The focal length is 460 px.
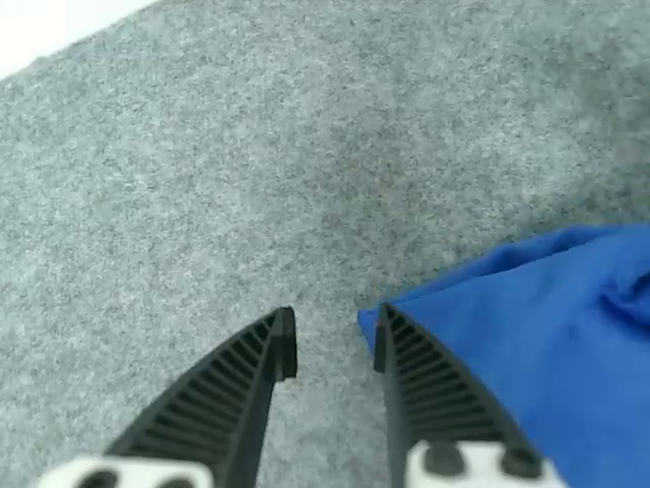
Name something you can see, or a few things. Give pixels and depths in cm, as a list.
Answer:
- blue shirt [528, 337]: 18.8 cm

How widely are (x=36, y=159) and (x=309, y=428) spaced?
0.699ft

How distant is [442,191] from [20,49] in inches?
10.19

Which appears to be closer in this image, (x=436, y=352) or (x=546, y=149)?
(x=436, y=352)

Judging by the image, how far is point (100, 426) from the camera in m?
0.232

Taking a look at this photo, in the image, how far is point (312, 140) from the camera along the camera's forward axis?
25.1 cm

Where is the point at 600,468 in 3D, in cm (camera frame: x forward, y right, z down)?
(18.8, 11.4, 9.2)

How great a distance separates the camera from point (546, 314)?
187 millimetres

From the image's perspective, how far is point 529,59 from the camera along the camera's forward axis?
0.248 metres

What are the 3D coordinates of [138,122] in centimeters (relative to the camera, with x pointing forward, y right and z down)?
(26.2, -10.5, -7.0)

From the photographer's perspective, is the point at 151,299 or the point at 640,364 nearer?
the point at 640,364

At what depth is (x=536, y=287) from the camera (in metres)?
0.188

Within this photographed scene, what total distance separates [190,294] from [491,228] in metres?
0.159

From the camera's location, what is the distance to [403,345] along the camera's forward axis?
0.113m

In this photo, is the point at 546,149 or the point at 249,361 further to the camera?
the point at 546,149

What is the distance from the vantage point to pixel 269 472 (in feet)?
0.723

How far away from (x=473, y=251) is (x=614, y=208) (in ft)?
0.239

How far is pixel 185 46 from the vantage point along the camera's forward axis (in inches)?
10.56
